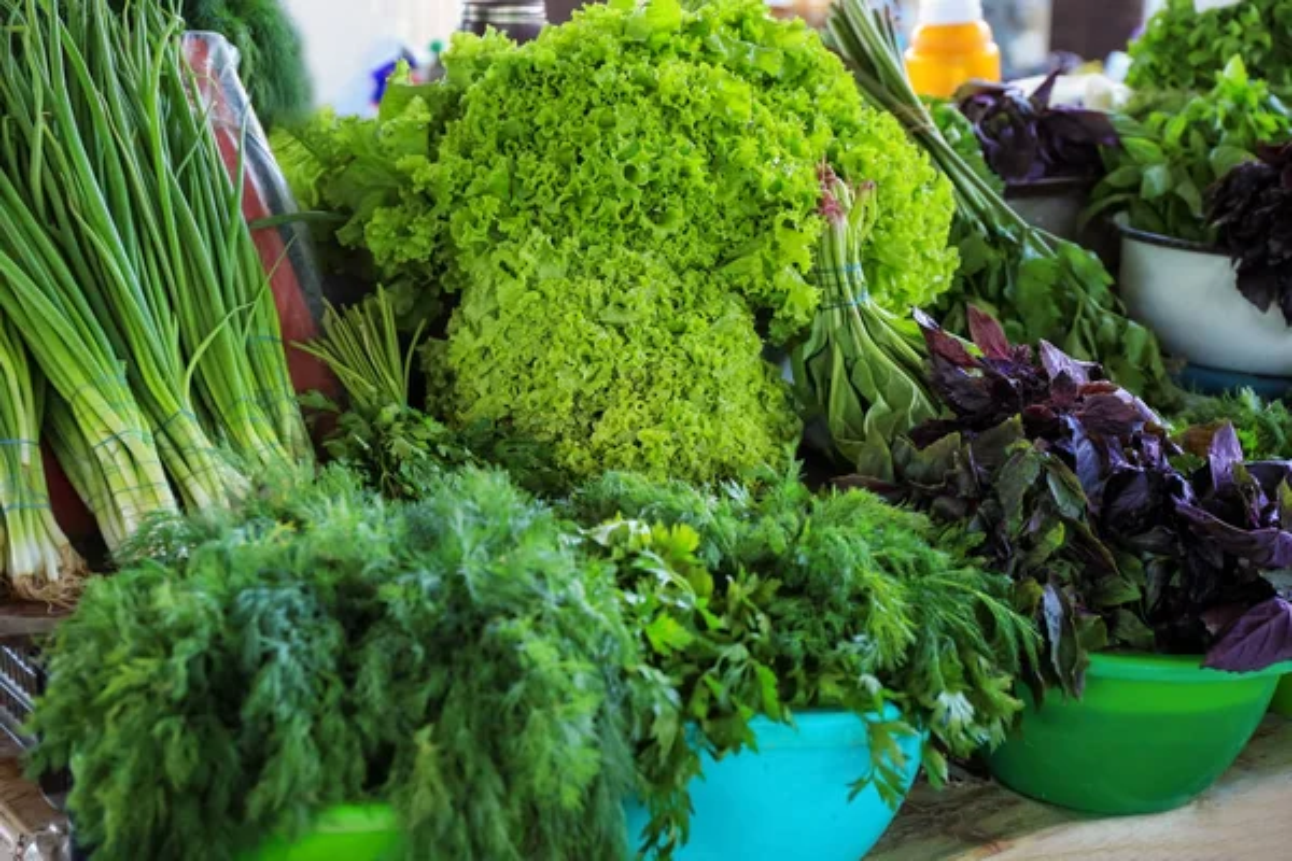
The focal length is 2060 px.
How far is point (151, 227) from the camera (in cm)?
170.7
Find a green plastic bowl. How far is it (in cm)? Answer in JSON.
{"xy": [1135, 735], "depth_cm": 160.6}
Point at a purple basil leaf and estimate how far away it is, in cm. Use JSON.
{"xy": [1062, 640], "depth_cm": 156.4}
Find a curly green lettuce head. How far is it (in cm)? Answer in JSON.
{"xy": [625, 369], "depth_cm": 179.3}
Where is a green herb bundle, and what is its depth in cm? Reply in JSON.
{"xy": [799, 625], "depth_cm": 146.7}
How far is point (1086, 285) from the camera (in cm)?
219.7
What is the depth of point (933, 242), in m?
1.99
